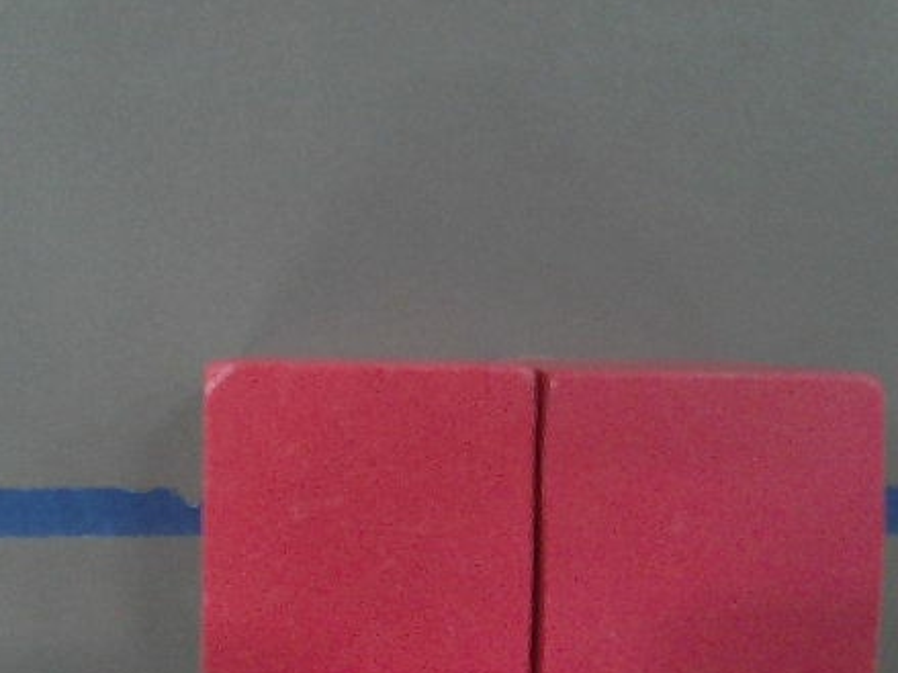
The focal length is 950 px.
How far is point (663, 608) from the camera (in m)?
0.142
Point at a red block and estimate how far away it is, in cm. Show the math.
Location: (367, 557)
Endpoints: (205, 527), (530, 533)
Apparent size = √((530 − 205)² + (533 − 527)²) = 325 px
True size ≈ 4.9 cm
Depth = focal length × true size / apparent size = 950 × 4.9 / 325 = 14.3 cm
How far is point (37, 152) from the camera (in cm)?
18.7
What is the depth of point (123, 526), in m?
0.192
